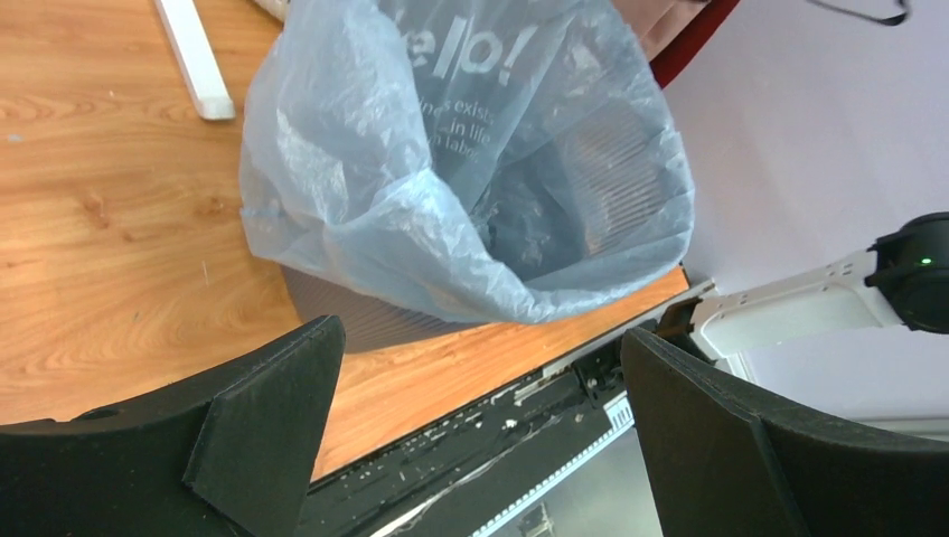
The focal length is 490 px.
Query: need to line the fingers up with the trash bag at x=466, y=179, which way, left or right?
Result: left
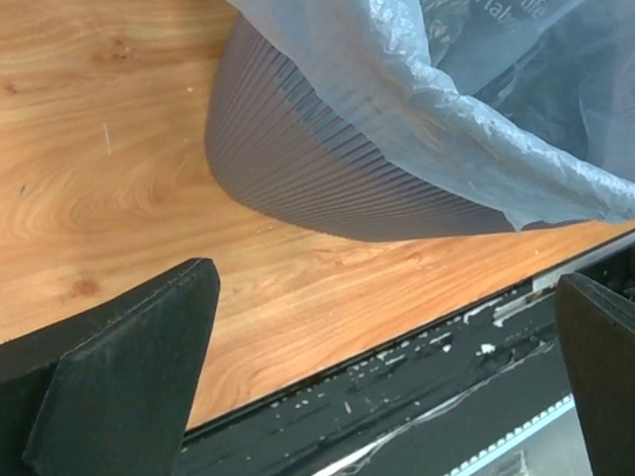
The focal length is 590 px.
Query: need to line the fingers up with the trash bag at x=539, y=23, which way, left or right?
Result: right
